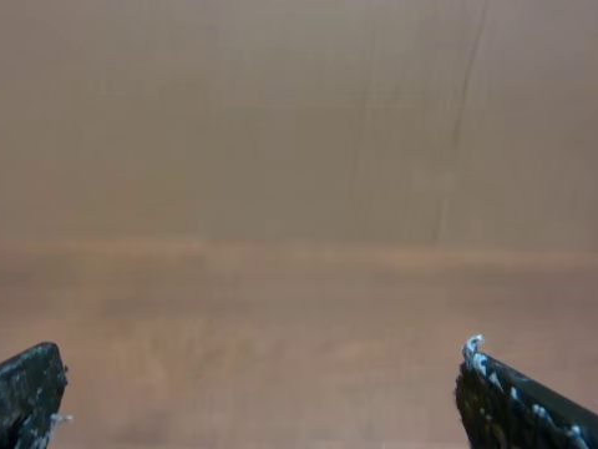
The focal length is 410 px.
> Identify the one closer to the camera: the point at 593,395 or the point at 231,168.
The point at 593,395.
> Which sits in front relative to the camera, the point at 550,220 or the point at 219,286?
The point at 219,286 is closer to the camera.
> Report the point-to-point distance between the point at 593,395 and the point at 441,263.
They're about 24.5 cm apart.
